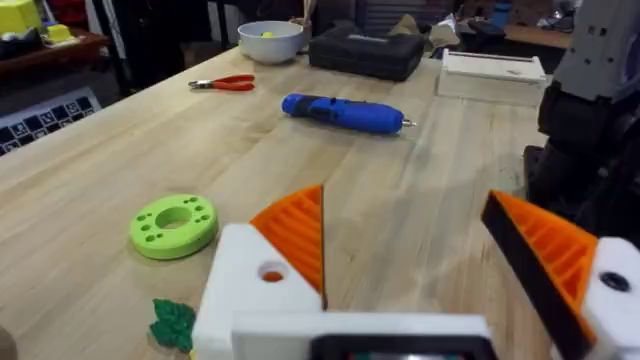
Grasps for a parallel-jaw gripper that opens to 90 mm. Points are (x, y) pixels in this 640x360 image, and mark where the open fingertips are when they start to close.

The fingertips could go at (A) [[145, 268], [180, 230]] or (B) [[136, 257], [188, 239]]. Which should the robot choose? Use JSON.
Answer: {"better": "A", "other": "finger_hits_object"}

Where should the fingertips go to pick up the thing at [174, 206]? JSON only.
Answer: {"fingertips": [[158, 272], [174, 227]]}

